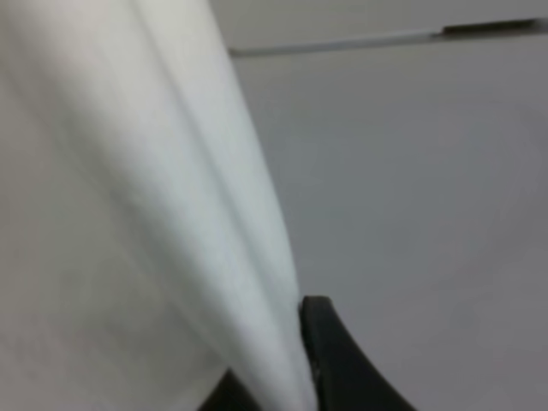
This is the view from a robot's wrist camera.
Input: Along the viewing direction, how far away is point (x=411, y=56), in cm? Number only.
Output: 28.0
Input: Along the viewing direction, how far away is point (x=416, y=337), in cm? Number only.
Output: 37.4
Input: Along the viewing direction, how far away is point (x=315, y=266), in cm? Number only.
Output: 38.7
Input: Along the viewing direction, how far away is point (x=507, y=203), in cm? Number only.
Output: 28.8
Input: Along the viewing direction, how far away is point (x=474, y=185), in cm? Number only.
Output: 29.3
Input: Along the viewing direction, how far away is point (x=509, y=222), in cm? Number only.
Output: 29.4
